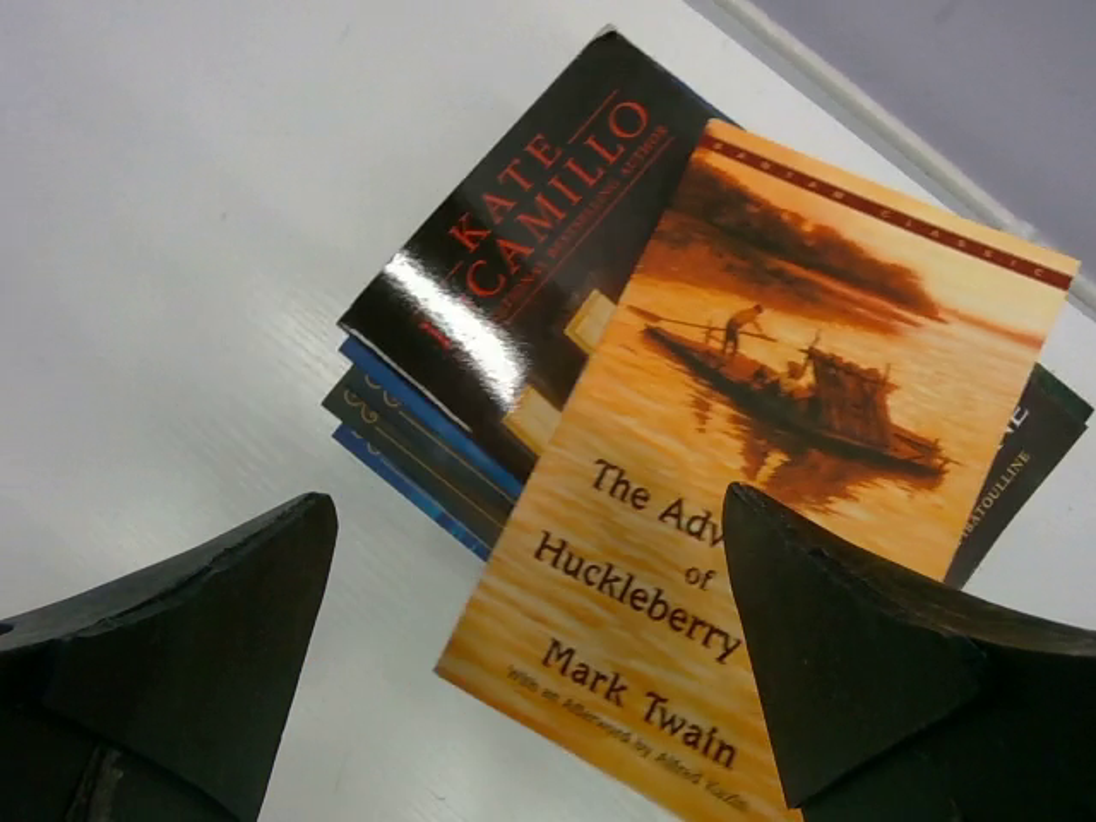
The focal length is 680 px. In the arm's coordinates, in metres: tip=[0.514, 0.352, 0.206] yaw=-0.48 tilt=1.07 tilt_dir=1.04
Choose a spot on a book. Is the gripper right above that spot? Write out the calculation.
Book: at (824, 341)
Spot straight below the gripper: (522, 512)
Gap right in the image ≈ 0.082 m
Gap up in the image ≈ 0.045 m
Image right, in the arm's axes = (cos(yaw), sin(yaw)) = (cos(-0.48), sin(-0.48)) = (0.887, -0.462)
Image up, in the arm's axes = (-sin(yaw), cos(yaw)) = (0.462, 0.887)
Move = gap right × image right + gap up × image up = 0.082 × (0.887, -0.462) + 0.045 × (0.462, 0.887) = (0.094, 0.002) m
Target = tip + move = (0.514, 0.352) + (0.094, 0.002) = (0.608, 0.354) m
Length of the move = √(0.094² + 0.002²) = 0.094 m
Lined up (within 0.02 m)? 0.094 ≥ 0.02, so no
